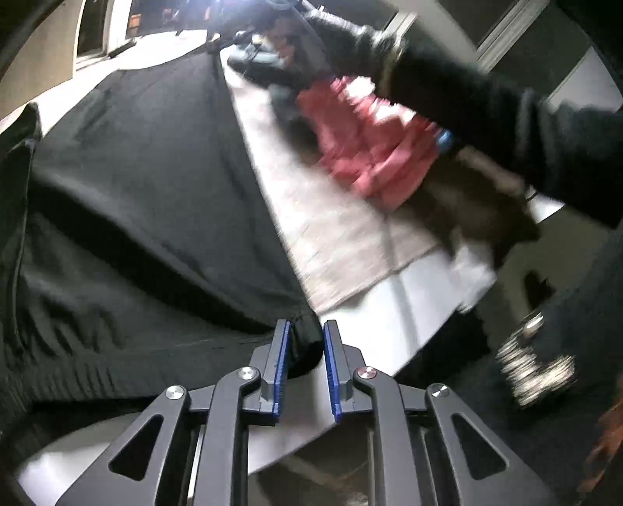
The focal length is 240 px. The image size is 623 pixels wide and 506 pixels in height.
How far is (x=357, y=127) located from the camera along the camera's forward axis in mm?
235

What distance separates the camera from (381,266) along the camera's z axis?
0.214 metres

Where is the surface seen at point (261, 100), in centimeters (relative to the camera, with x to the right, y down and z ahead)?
(-6.5, -21.7, 26.3)

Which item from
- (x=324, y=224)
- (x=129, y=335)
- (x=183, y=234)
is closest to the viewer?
(x=129, y=335)

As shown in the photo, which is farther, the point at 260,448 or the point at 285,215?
the point at 285,215

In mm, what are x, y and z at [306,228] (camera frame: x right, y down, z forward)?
(-3, -29, 201)

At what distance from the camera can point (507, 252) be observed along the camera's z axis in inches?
9.48

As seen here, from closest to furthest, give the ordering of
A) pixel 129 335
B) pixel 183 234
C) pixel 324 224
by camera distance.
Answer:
pixel 129 335 < pixel 183 234 < pixel 324 224

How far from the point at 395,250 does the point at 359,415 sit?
19.0cm

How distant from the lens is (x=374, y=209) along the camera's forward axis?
0.244 m

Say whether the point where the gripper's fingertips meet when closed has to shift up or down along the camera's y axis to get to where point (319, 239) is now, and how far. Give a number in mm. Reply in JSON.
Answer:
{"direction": "up", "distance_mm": 54}

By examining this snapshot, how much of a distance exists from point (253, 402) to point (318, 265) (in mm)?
133

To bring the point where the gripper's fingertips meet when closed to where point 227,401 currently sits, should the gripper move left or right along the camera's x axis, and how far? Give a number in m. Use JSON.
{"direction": "left", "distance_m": 0.025}

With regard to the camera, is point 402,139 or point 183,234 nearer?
point 183,234

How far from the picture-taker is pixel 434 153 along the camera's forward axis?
220mm

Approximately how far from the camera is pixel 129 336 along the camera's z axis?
0.110m

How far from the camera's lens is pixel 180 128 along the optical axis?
184 mm

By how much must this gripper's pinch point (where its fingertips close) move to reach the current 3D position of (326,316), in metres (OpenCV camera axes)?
(0.012, 0.005, 0.043)

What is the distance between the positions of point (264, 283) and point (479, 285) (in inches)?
9.52

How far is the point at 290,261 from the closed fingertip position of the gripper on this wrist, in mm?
61

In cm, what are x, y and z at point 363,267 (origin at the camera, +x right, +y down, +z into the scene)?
(4.6, 0.5, 20.5)

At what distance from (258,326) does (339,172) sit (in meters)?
0.176

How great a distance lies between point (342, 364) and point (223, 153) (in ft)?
0.656

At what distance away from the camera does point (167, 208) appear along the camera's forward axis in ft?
0.504

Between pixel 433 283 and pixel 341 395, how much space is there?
0.677ft

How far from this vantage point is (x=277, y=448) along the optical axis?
12.1 centimetres

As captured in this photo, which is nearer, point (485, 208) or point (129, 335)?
point (129, 335)
